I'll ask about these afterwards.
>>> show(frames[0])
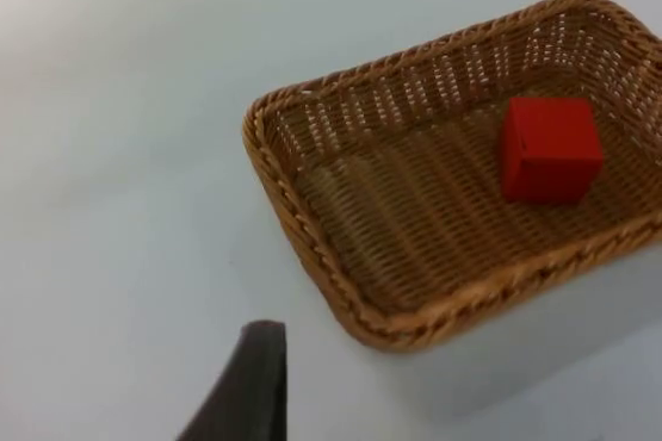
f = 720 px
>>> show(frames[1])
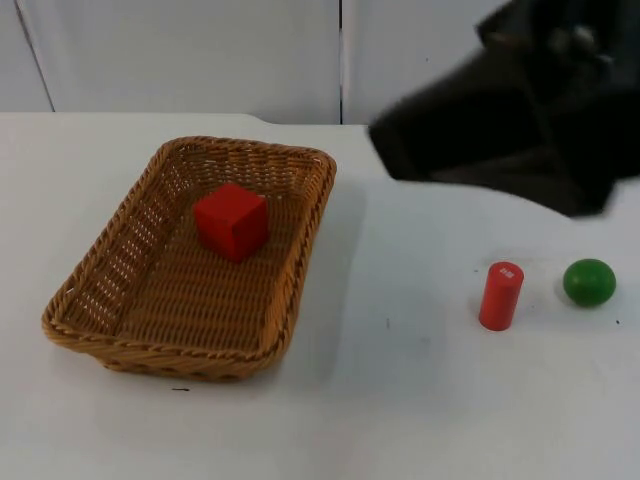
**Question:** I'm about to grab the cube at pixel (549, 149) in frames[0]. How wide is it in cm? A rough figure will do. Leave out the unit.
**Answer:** 6

